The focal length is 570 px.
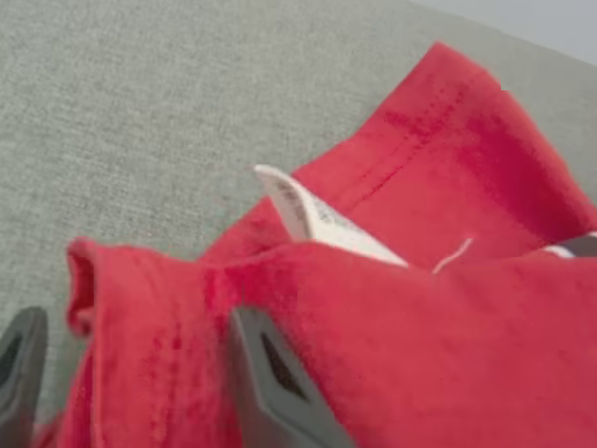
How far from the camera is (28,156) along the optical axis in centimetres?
12.7

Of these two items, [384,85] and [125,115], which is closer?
[125,115]

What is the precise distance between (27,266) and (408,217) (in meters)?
0.104

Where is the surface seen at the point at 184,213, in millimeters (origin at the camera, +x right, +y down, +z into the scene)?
(-27, -3, 135)

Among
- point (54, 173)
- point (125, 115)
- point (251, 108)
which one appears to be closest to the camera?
point (54, 173)

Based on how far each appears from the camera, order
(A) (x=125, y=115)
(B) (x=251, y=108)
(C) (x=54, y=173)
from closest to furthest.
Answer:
(C) (x=54, y=173) < (A) (x=125, y=115) < (B) (x=251, y=108)

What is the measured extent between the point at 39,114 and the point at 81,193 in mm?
30

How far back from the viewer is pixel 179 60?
180 mm

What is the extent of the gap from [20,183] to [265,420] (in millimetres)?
82

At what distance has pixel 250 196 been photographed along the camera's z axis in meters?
0.147

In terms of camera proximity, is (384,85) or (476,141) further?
(384,85)

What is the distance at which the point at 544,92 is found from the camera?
282 millimetres

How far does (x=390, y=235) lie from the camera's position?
0.531ft

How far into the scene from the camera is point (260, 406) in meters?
0.079

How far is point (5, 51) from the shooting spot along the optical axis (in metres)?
0.152

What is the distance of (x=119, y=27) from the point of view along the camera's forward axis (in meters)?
0.182

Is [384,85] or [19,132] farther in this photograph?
[384,85]

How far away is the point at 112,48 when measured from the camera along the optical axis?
0.565ft

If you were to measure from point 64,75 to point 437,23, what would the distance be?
19.1 cm

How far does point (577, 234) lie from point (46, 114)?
14.4 cm

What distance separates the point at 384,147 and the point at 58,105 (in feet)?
0.316

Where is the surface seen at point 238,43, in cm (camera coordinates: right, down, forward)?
(-2.1, -6.2, 20.2)

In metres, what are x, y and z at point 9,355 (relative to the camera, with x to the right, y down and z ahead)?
(-0.044, 0.020, 0.079)
